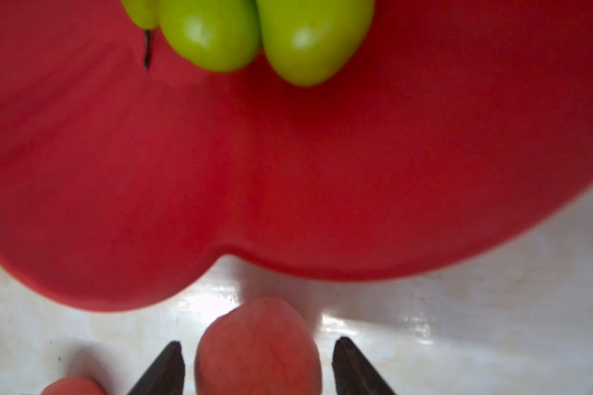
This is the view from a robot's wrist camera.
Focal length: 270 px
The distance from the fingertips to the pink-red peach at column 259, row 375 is 0.015 m.
